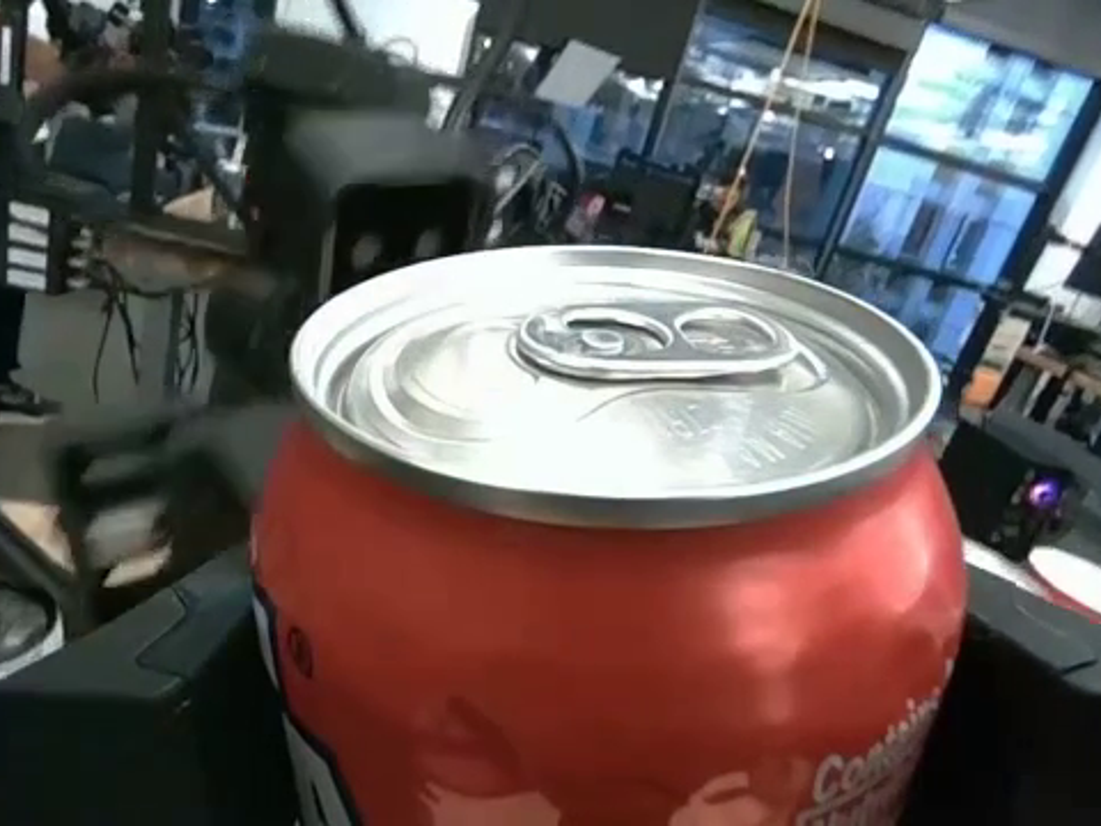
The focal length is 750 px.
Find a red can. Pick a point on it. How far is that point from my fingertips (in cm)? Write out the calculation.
Where the fingertips would meet: pixel (589, 531), depth ≈ 10.9 cm
Red can: pixel (608, 558), depth ≈ 5.9 cm
Ahead = object depth - fingertip depth = 5.9 - 10.9 = -5.0 cm
Right of the fingertips ≈ -0.3 cm
Down from the fingertips ≈ -0.6 cm
Straight-line distance = √(ahead² + right² + down²) = √((-5.0)² + (-0.3)² + (-0.6)²) = 5.0 cm
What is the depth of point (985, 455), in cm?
303.9
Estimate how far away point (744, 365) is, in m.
0.078
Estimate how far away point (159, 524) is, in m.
0.164
